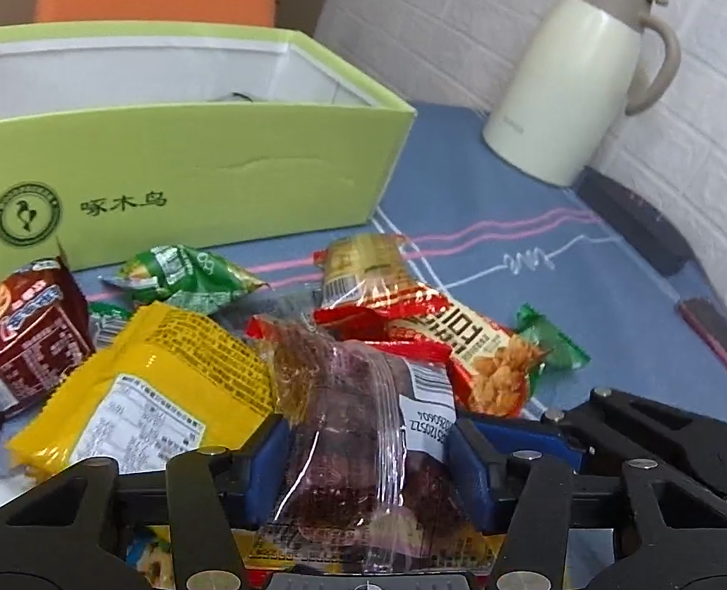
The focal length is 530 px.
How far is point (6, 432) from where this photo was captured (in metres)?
0.17

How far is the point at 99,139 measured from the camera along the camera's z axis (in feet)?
0.68

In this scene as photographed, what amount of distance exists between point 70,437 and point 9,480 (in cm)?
3.4

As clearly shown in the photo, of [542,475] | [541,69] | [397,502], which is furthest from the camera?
[541,69]

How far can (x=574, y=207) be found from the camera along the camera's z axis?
0.55 metres

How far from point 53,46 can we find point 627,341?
47.6 centimetres

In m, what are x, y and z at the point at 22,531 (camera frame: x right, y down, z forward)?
(-0.053, 0.036, 0.063)

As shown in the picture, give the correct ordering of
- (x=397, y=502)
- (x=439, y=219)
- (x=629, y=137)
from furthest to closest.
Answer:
(x=629, y=137)
(x=439, y=219)
(x=397, y=502)

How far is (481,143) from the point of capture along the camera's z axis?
59.6 centimetres

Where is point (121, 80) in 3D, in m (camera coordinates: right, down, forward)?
(-0.177, -0.157, 0.333)

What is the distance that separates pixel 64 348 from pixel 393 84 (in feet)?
2.86

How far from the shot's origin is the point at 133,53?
1.074ft

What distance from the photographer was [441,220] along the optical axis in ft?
1.36

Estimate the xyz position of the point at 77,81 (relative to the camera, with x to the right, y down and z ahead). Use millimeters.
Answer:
(-203, -152, 311)

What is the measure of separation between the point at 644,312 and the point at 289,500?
0.41 meters

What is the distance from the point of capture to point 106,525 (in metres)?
0.07

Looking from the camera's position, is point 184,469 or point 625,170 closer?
point 184,469

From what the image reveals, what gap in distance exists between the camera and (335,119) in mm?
285

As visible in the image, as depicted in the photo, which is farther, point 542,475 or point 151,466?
point 151,466

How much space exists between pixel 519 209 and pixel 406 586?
0.47 m

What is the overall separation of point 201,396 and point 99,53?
11.25 inches

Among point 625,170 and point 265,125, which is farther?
point 625,170

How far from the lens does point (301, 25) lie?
1.10 metres
